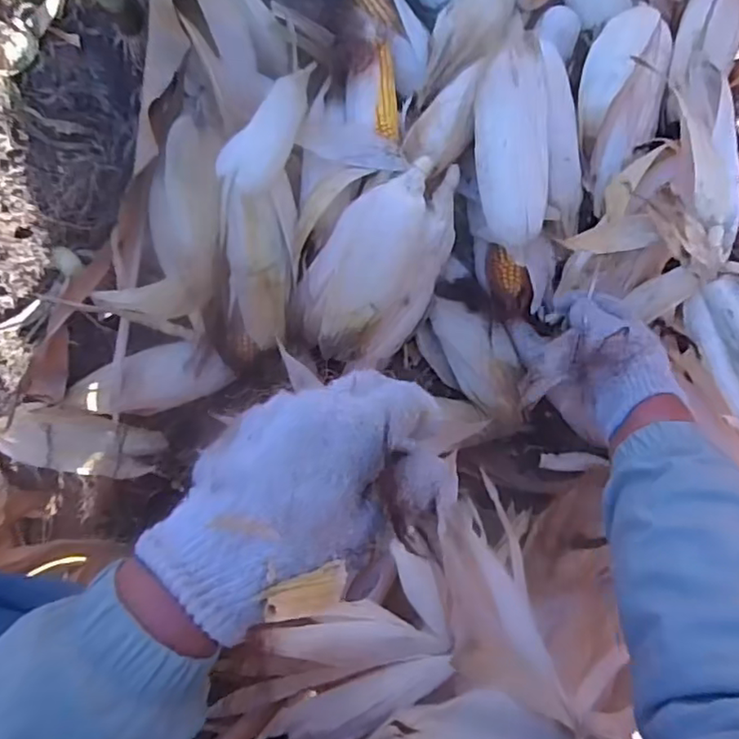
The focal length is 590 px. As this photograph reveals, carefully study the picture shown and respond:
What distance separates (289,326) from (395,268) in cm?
13.4

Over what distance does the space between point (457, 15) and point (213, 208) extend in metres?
0.346

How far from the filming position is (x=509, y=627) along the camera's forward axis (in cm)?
50.2

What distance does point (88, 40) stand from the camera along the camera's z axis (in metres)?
0.747

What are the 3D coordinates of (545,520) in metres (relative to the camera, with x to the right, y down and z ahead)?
(0.179, 0.154, 0.606)

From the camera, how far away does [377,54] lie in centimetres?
65.9

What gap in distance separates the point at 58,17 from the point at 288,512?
791 millimetres

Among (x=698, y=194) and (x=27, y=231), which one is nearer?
(x=698, y=194)

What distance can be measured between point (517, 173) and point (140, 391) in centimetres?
46.3

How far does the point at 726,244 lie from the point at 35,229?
782 millimetres

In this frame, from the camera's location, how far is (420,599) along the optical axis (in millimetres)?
554

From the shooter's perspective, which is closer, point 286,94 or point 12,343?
point 286,94

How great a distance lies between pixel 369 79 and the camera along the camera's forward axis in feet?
2.172

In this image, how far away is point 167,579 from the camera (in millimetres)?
247

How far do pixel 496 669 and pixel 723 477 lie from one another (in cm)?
25.8

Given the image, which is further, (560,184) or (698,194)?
(560,184)

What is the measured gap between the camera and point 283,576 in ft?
0.838

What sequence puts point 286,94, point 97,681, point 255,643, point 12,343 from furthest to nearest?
point 12,343 → point 286,94 → point 255,643 → point 97,681

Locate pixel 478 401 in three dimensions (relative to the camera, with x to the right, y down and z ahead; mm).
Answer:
(126, 37, 687)

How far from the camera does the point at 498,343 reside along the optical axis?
2.207ft

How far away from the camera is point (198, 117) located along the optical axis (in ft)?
2.052

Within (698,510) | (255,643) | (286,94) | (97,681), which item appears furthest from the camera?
(286,94)

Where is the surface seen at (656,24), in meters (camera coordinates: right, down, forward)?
(0.306, -0.368, 0.635)
